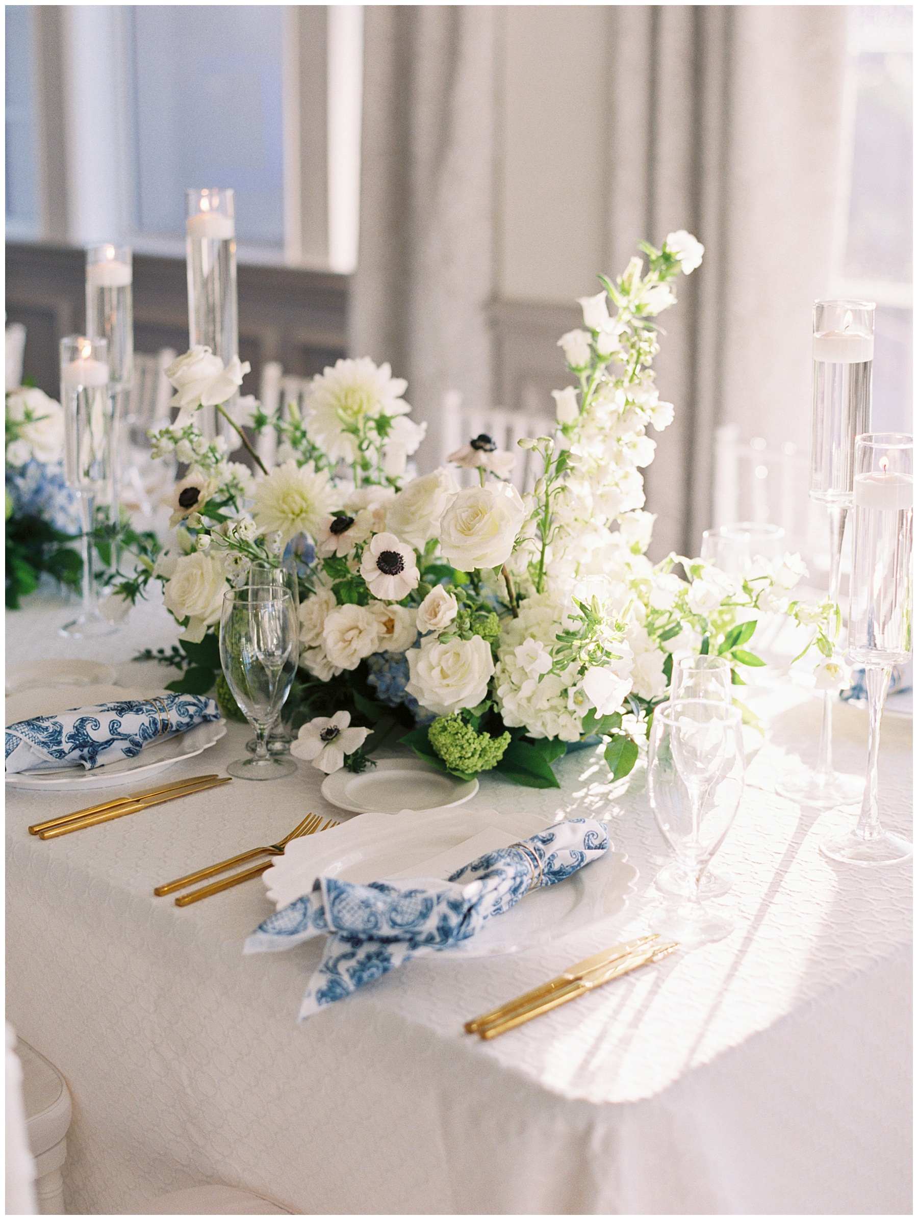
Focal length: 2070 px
- wondering how long the clear wine glass at x=696, y=802 is
Report lengths in metres.
- 0.18 meters
- quick check: the clear wine glass at x=696, y=802 or the tall glass cylinder candle holder at x=836, y=487 closer to cam?
- the clear wine glass
- What would a ruler say the tall glass cylinder candle holder at x=836, y=487 is, lengthwise in metres?
- 0.44 meters
- Which object lies further away from the lens, the gold knife at x=580, y=988 or the white dinner plate at x=436, y=838?
- the white dinner plate
